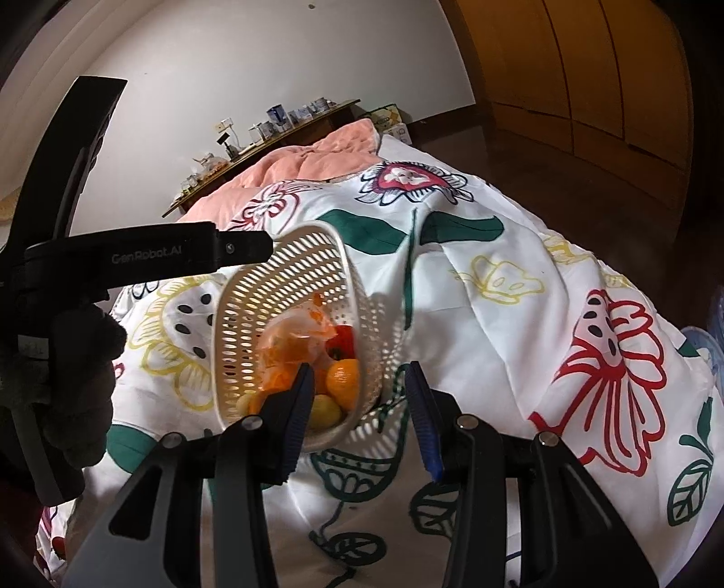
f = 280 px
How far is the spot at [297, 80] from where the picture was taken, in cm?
It's 196.8 centimeters away.
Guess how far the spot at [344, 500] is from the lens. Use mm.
It's about 159 millimeters away.
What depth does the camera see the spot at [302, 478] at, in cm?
The camera is 19.1 centimeters from the spot at [302, 478].
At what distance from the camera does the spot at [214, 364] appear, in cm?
23.1 centimeters, roughly.
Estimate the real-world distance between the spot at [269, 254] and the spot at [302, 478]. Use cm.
17.7 centimeters or so.
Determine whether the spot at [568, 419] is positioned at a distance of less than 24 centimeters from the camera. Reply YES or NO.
YES
